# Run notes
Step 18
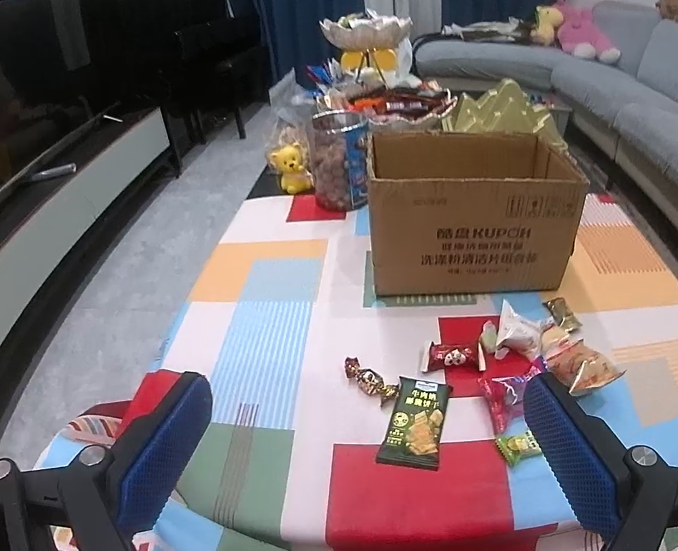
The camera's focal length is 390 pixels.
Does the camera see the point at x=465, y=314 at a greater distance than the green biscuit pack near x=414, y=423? Yes
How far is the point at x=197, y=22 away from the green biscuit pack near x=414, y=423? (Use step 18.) Roughly 104.5 inches
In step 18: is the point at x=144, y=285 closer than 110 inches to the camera Yes
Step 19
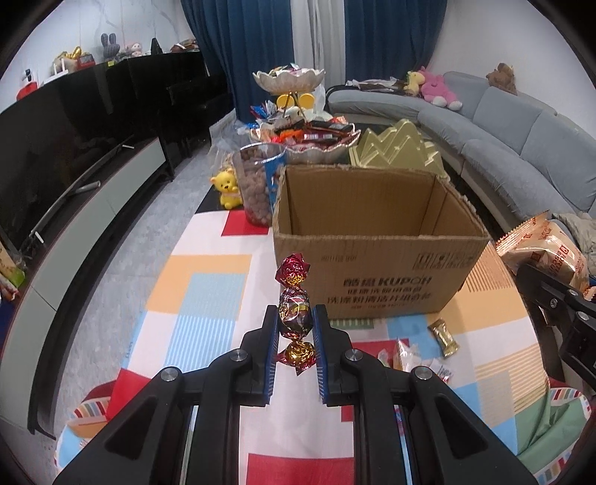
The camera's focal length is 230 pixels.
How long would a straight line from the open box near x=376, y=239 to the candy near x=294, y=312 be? Roughly 4.3 inches
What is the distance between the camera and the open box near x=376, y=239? Roughly 7.3 inches
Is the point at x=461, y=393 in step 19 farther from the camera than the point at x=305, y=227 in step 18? No
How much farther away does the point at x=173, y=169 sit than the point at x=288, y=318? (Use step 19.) Roughly 55.9 inches
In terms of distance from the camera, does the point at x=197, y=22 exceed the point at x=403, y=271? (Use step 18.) Yes
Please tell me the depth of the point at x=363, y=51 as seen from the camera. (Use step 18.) Roughly 26.6 inches
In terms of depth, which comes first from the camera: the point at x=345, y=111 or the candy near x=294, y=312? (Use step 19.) The candy near x=294, y=312
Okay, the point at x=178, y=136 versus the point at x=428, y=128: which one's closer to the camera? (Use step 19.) The point at x=428, y=128
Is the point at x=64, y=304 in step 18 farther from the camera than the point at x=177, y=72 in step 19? No
